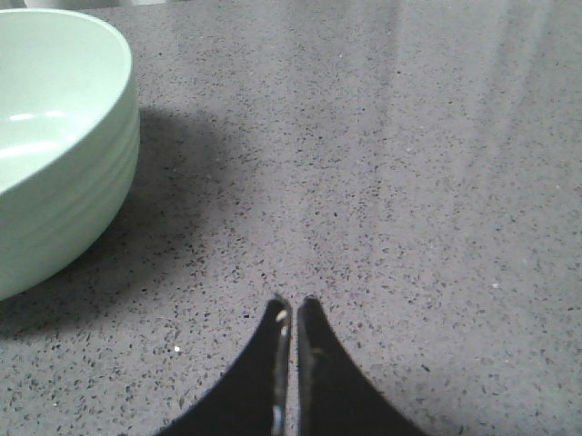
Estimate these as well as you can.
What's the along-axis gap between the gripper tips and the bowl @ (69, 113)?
21.3 cm
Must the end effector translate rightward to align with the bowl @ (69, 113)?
no
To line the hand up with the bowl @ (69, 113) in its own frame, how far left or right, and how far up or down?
left by 15.1 cm / up by 2.4 cm
